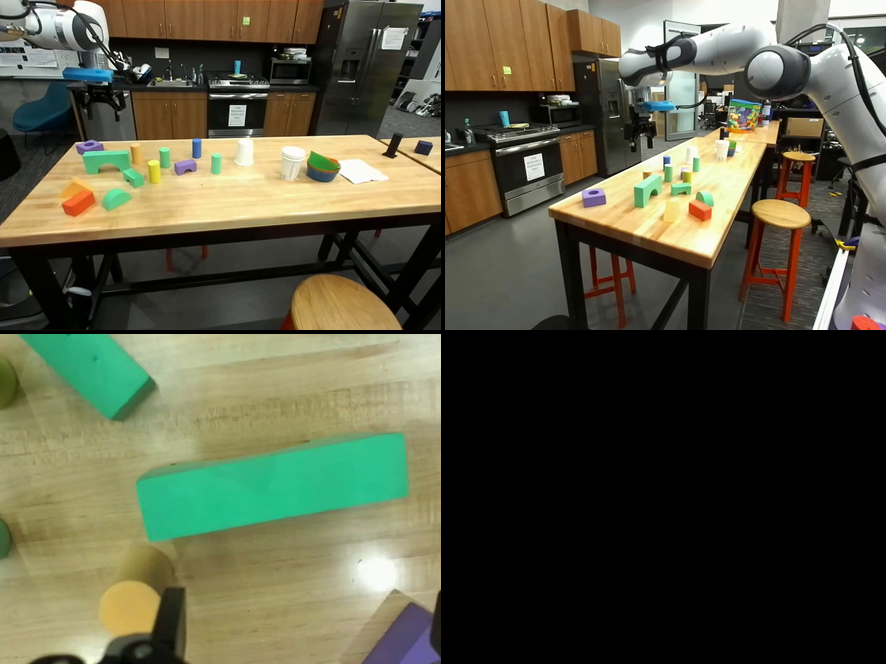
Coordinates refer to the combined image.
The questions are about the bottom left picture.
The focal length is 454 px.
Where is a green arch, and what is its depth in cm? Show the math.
Position in the image: (271, 485)
Endpoints: (140, 507), (406, 460)
Size in pixels = √((406 - 140)² + (507 - 460)²) = 270 px
Real size ≈ 15.0 cm
Distance = focal length × real size / size in pixels = 454 × 15.0 / 270 = 25.2 cm
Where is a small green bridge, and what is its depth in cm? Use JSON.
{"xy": [90, 371], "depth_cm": 27.1}
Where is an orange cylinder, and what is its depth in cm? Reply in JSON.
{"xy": [129, 605], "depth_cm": 26.3}
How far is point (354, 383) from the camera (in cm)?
31.4
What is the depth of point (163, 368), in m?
0.306
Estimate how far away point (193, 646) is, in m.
0.357
